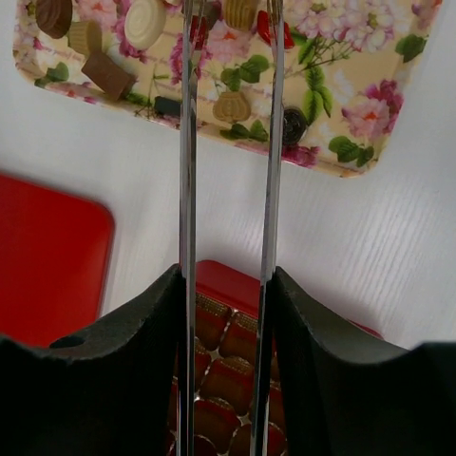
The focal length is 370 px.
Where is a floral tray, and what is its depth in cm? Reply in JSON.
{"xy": [351, 61], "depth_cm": 26.1}
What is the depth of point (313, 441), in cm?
7.3
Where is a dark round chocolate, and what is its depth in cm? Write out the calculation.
Location: (294, 119)
Edge pixels: (294, 145), (296, 109)
Apparent span = √((296 - 294)² + (145 - 109)²) = 36 px
Actual span ≈ 2.5 cm
Distance from the camera = focal length · actual span / apparent span = 370 · 2.5 / 36 = 25.7 cm
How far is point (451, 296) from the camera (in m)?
0.289
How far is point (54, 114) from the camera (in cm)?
31.2
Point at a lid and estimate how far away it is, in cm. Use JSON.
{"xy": [19, 249], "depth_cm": 34.8}
